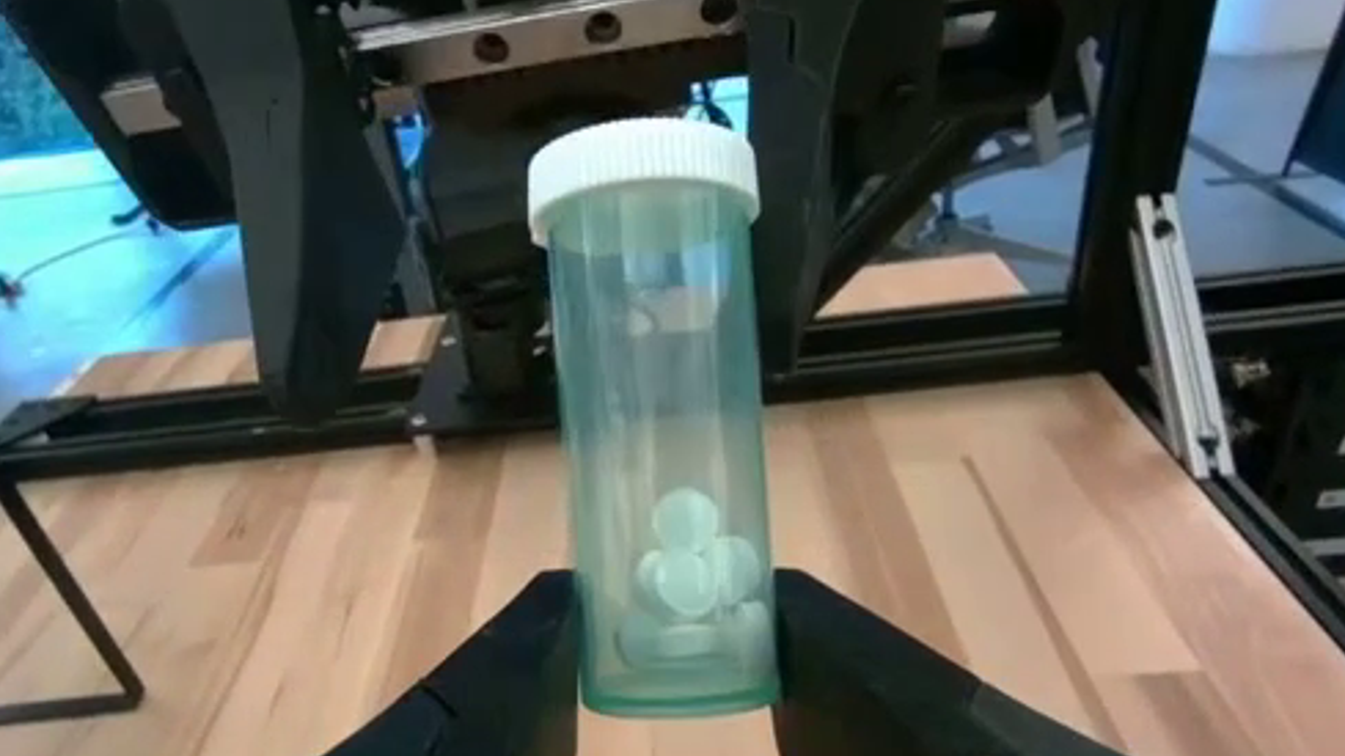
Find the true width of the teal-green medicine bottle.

about 23 millimetres

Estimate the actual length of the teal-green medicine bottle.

about 66 millimetres

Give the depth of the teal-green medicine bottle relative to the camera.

about 101 millimetres

